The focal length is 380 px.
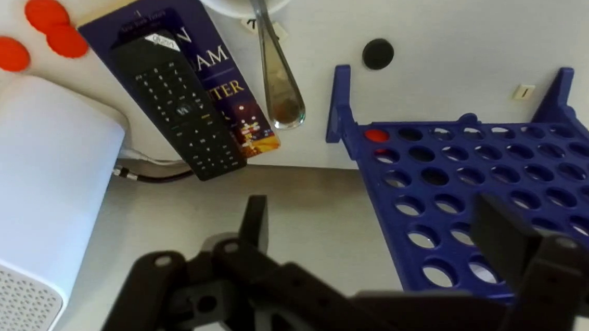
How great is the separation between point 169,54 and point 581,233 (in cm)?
35.8

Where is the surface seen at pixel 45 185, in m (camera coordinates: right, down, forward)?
(-0.179, 0.014, 0.277)

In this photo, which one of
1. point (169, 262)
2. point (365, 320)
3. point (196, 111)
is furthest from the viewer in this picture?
point (196, 111)

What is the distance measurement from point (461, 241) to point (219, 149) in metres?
0.232

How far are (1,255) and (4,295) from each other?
1.28 inches

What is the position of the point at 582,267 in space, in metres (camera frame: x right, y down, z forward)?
(0.079, 0.028, 0.104)

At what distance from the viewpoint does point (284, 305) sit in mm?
86

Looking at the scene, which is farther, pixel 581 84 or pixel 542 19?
pixel 581 84

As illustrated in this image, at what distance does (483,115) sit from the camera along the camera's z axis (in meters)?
0.459

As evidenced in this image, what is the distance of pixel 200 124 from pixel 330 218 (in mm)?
220

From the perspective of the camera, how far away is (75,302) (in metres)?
0.348

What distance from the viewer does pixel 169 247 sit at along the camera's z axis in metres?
0.410

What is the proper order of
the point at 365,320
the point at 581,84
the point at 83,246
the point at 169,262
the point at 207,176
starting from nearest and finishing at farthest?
the point at 365,320 < the point at 169,262 < the point at 83,246 < the point at 207,176 < the point at 581,84

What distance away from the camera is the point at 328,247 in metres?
0.462

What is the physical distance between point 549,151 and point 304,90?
25.8cm

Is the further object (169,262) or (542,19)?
(542,19)

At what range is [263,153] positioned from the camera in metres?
0.455

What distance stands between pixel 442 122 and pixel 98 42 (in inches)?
13.09

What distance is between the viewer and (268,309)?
0.093 m

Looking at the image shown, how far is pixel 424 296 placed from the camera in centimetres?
9.6

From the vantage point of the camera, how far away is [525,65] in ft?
1.377

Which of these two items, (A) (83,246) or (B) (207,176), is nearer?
(A) (83,246)

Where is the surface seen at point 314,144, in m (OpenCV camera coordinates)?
(0.024, -0.026, 0.456)
